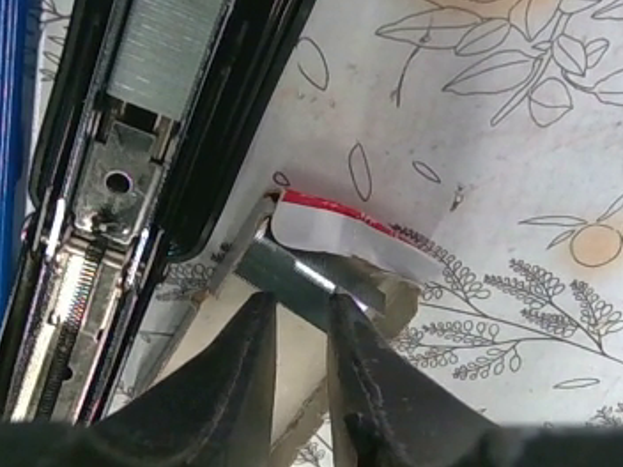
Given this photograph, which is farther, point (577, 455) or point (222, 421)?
point (222, 421)

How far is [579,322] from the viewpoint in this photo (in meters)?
0.162

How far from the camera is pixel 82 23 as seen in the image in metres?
0.118

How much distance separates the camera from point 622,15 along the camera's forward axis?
13.0cm

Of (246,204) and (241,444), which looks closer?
(241,444)

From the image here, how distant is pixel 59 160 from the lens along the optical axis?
0.107 metres

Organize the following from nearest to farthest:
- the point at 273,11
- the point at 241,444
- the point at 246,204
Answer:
the point at 241,444, the point at 273,11, the point at 246,204

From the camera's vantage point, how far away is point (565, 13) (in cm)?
12.9

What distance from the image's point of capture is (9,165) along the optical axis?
0.133 meters

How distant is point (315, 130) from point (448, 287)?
0.048 metres

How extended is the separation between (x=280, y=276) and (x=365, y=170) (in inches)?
1.18

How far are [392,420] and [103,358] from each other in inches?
2.87

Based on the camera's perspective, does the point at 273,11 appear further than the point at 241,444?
Yes

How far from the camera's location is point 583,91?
13.6 centimetres

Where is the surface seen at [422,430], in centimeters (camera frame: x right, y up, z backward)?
(1.2, -2.2, -7.6)

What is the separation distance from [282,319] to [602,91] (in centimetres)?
8.4

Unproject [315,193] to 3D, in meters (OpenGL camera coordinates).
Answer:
(0.001, 0.008, -0.145)

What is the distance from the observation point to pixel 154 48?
10.1cm

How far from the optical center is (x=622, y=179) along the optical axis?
14.5 centimetres

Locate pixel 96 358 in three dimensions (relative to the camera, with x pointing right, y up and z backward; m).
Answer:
(-0.041, -0.024, -0.133)

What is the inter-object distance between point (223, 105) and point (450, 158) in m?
0.050

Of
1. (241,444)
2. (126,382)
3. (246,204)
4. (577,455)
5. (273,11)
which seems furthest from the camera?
(126,382)

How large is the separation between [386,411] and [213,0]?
2.40 inches
